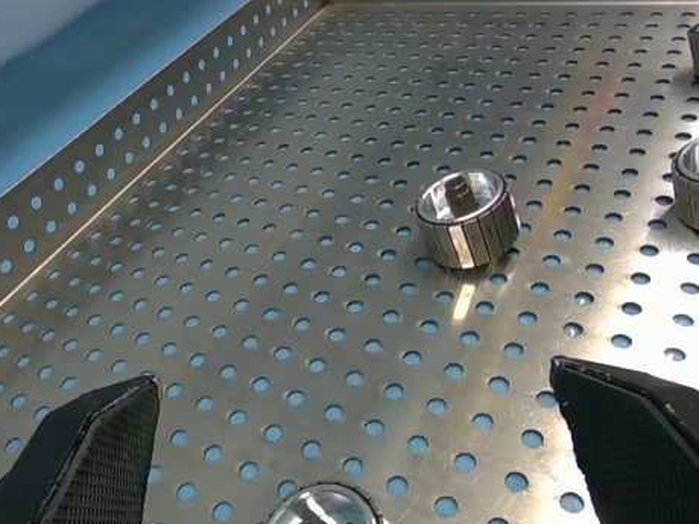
**Question:** Which one's further back, the spot at (x=169, y=456) or the spot at (x=88, y=64)?
[A] the spot at (x=169, y=456) [B] the spot at (x=88, y=64)
**Answer:** [B]

**Question:** What depth does the camera see the spot at (x=553, y=306) at?
[A] 219 mm [B] 148 mm
**Answer:** [A]

**Question:** How far is the spot at (x=58, y=348) from me, looking through this camera?
[A] 120 mm [B] 924 mm [C] 468 mm [D] 237 mm
**Answer:** [D]

**Question:** Depth reading at the spot at (x=169, y=322)?
[A] 492 mm [B] 241 mm
**Answer:** [B]

